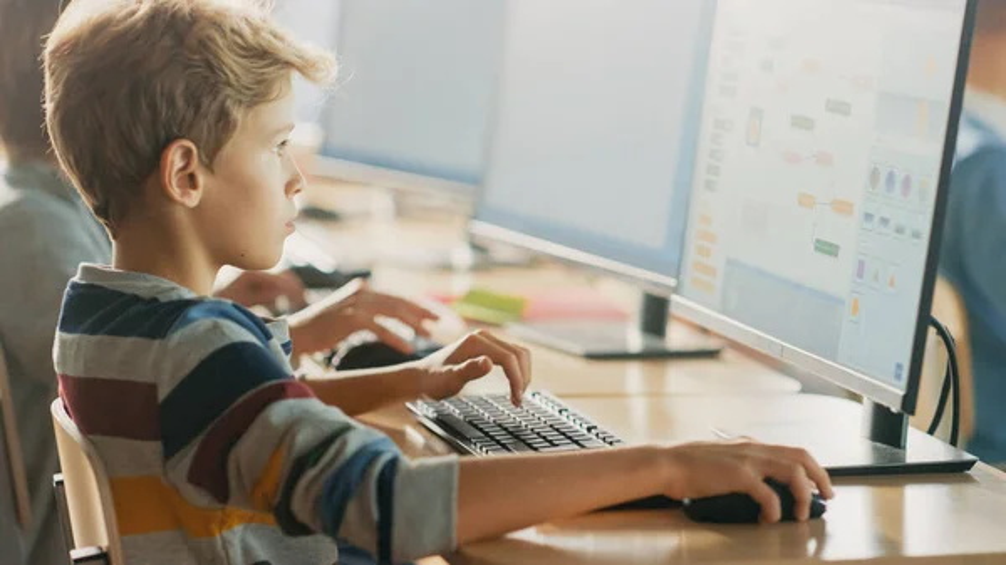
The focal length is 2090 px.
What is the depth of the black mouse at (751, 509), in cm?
158.0
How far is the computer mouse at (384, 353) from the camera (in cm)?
210.7
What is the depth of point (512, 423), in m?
1.81
